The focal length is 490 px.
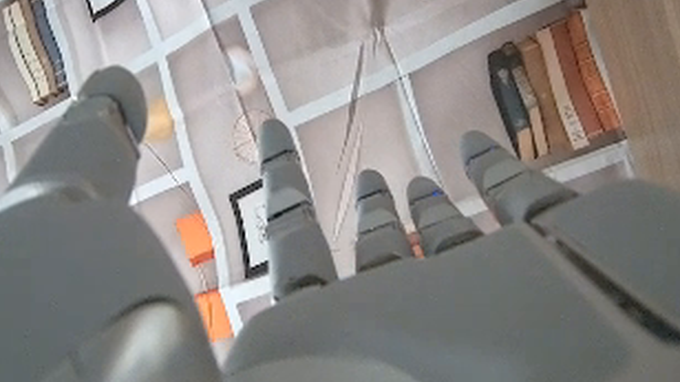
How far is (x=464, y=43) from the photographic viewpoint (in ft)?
1.79

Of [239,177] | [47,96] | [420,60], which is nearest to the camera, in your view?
[420,60]

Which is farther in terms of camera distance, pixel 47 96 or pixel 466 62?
pixel 47 96

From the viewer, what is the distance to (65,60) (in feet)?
2.27

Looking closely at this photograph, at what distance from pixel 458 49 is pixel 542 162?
145 millimetres

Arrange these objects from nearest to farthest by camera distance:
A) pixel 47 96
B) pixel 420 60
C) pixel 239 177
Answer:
pixel 420 60 → pixel 239 177 → pixel 47 96

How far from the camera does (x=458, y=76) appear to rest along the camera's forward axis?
0.55 meters

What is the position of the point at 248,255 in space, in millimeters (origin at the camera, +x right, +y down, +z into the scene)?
(-121, 74, 640)

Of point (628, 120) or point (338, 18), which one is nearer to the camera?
point (628, 120)

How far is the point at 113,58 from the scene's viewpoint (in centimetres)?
66.6

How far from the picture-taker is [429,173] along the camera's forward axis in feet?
1.87

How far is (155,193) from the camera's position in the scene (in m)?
0.66

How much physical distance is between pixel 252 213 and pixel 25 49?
433 millimetres

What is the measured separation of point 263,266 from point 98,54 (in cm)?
37.2

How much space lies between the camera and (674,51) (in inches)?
14.64

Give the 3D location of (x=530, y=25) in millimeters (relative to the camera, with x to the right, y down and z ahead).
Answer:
(203, -165, 530)

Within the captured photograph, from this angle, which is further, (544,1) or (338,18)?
(338,18)

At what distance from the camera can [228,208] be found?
0.65 m

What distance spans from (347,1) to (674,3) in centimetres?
33.1

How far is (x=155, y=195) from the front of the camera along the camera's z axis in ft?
2.15

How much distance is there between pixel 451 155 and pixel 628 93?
175 millimetres

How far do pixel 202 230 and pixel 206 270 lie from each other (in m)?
0.05

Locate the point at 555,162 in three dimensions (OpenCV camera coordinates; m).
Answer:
(0.231, -0.031, 0.553)
